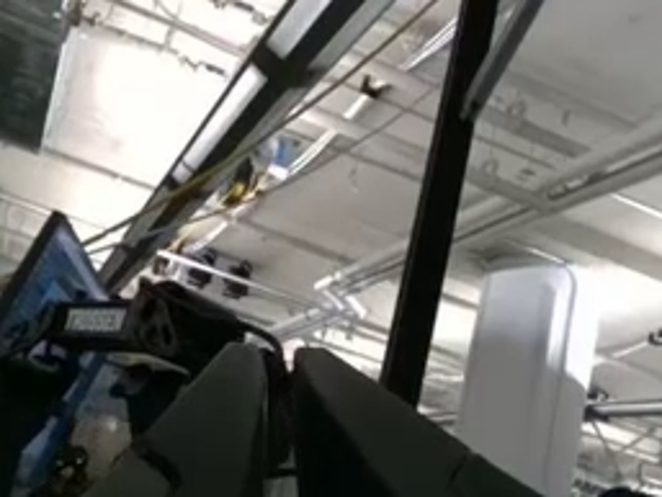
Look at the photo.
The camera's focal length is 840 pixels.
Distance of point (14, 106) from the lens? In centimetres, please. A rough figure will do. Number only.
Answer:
358
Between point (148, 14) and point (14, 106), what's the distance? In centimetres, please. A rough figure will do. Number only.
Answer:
92
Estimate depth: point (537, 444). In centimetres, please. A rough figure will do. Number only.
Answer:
396
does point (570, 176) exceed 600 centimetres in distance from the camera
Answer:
nope
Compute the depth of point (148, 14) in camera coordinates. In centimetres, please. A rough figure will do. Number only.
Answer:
309
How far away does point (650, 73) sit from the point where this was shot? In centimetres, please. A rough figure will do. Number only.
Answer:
308
